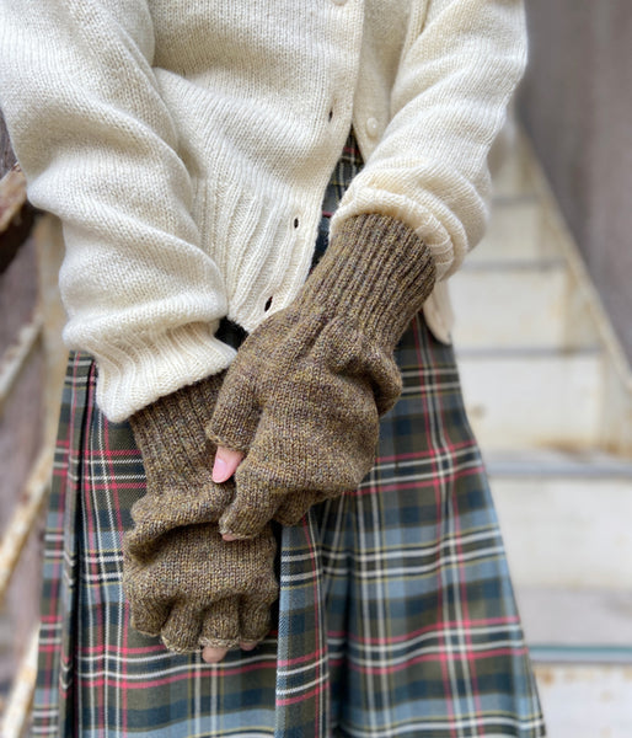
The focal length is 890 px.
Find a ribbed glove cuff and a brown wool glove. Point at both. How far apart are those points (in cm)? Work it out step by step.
Ribbed glove cuff: at (371, 277), depth ≈ 50.6 cm
Brown wool glove: at (321, 376), depth ≈ 47.9 cm
Offset across the image ≈ 6.3 cm
Depth offset = 50.6 − 47.9 = 2.7 cm
Total distance = √(offset across the image² + depth offset²) = √(6.3² + 2.7²) = 6.9 cm
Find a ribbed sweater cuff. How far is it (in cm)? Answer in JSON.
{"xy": [156, 367], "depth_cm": 49.4}
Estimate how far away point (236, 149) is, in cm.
54.9
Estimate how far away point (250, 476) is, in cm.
47.1
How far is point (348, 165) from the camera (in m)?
0.60
